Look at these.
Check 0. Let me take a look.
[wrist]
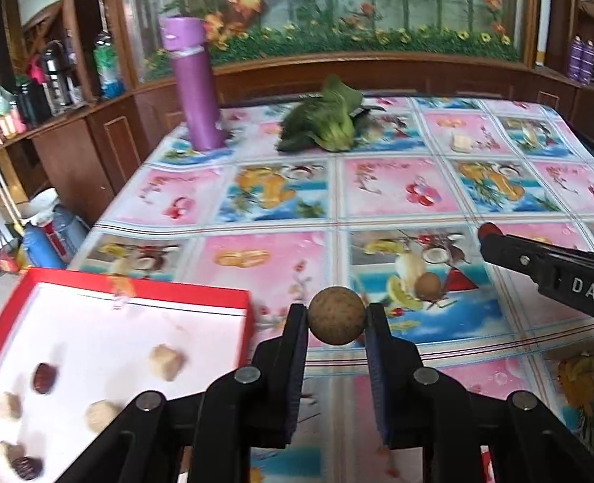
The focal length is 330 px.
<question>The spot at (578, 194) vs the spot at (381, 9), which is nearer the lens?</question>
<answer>The closer one is the spot at (578, 194).</answer>
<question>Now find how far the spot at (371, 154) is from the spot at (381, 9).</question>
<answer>Best guess: 1.051 m.</answer>
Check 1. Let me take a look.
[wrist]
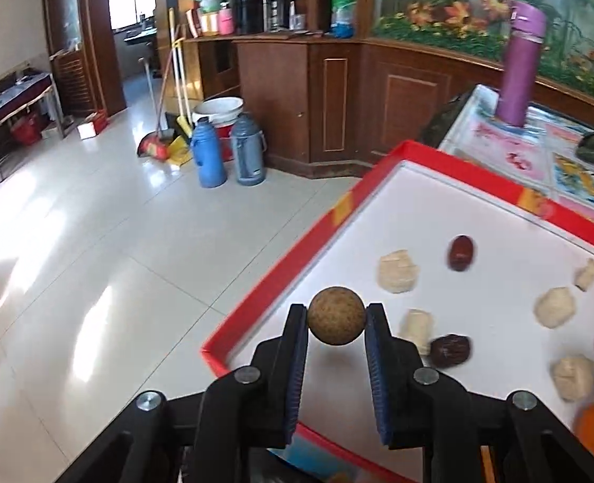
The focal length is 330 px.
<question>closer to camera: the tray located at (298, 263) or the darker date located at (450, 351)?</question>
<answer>Should be the darker date.</answer>
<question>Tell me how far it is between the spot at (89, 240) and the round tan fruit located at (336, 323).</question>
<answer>It's about 1.710 m.</answer>
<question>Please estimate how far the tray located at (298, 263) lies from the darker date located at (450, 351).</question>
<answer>I'd say 0.102 m.</answer>
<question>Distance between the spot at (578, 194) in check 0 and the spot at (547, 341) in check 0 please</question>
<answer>approx 0.270 m</answer>
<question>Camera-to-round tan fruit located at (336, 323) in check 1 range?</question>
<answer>That's 0.111 m.</answer>
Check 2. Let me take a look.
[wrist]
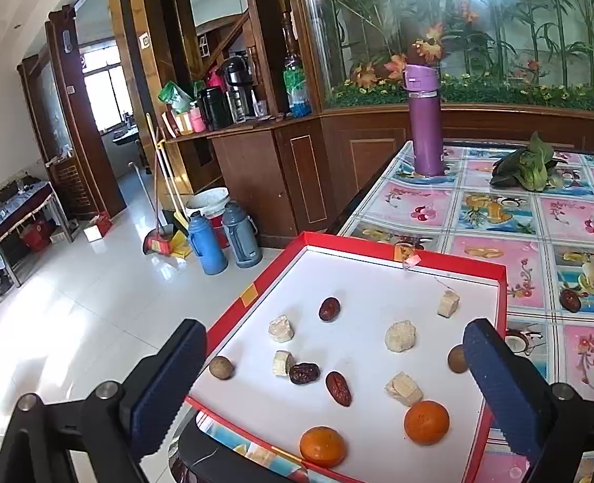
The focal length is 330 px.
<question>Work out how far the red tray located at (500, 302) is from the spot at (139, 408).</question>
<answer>roughly 0.332 m</answer>
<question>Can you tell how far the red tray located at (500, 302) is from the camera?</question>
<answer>0.285 m.</answer>
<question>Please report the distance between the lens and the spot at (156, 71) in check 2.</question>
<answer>1.718 m or so.</answer>
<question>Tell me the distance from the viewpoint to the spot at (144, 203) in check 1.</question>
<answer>Estimated at 1.625 m.</answer>
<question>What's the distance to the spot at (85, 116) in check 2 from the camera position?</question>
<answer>The depth is 2.799 m.</answer>
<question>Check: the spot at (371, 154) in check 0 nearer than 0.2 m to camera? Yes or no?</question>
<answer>No.</answer>
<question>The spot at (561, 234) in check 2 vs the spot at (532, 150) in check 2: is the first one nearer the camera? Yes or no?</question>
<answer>Yes.</answer>
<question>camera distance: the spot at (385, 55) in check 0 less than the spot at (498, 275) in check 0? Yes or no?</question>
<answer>No.</answer>
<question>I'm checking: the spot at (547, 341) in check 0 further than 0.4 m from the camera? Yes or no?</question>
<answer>No.</answer>
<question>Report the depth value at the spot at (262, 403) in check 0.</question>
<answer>That's 0.076 m.</answer>
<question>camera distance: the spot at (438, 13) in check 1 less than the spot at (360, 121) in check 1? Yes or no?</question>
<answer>Yes.</answer>
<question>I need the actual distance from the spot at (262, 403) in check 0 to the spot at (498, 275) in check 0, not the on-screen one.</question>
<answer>approx 0.254 m</answer>
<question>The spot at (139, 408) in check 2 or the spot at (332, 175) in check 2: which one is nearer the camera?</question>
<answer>The spot at (139, 408) in check 2, it seems.</answer>
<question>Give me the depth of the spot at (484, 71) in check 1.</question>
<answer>1.019 m.</answer>
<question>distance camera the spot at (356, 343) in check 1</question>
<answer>It's roughly 0.172 m from the lens.</answer>
